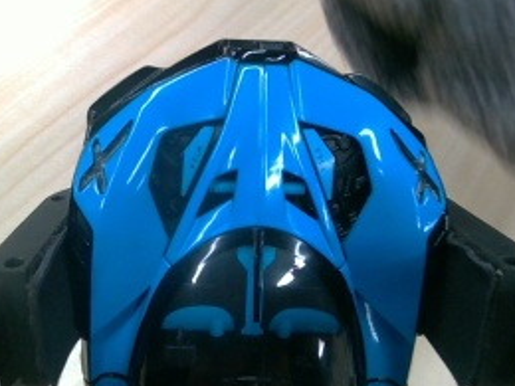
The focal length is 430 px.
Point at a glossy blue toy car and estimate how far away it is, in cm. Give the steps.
Location: (256, 212)
Edge pixels: (70, 231), (440, 228)
Span in pixels = √((440 - 70)² + (231 - 228)²) = 370 px
True span ≈ 6.2 cm
Depth = focal length × true span / span in pixels = 430 × 6.2 / 370 = 7.2 cm
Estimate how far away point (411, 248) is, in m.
0.07
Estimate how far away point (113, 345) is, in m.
0.07
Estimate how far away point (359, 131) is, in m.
0.07
